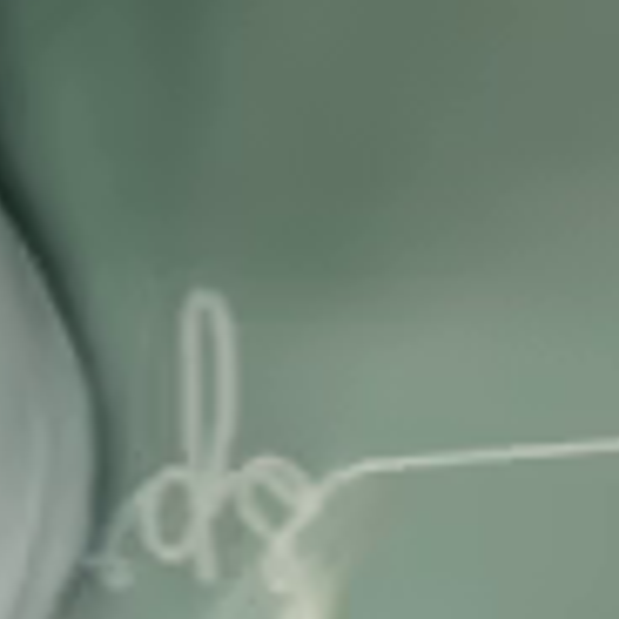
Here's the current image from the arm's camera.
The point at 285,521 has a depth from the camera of twenty-four centimetres.
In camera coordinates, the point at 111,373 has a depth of twenty-four centimetres.
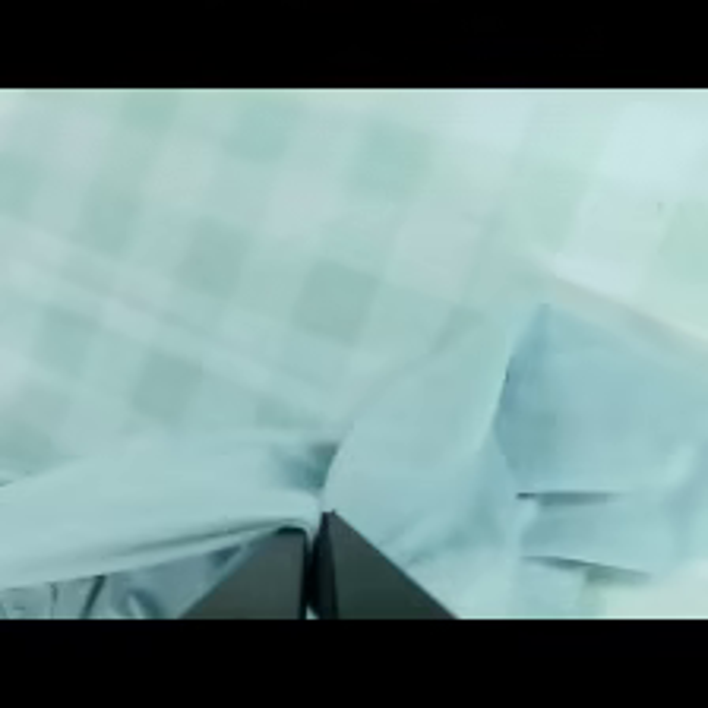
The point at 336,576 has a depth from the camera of sixteen centimetres.
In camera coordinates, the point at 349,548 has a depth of seventeen centimetres.
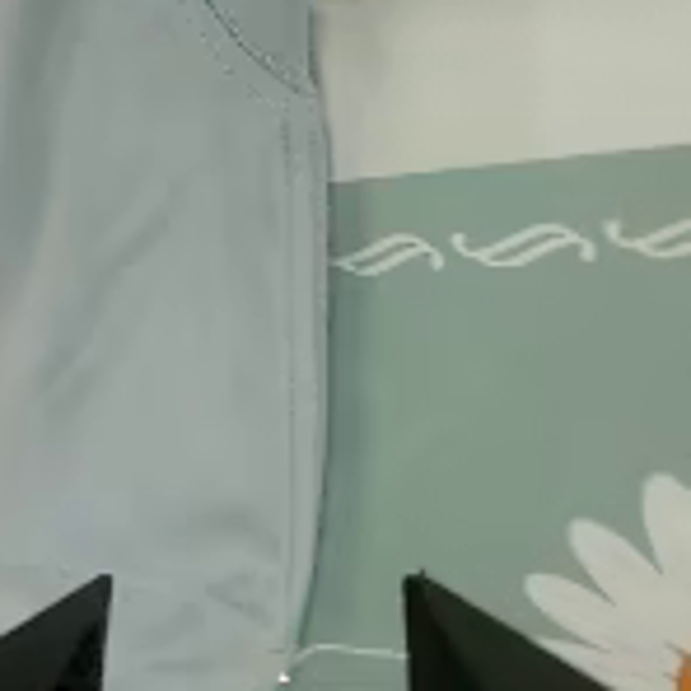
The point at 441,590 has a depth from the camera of nineteen centimetres.
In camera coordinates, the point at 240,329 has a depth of thirty-one centimetres.
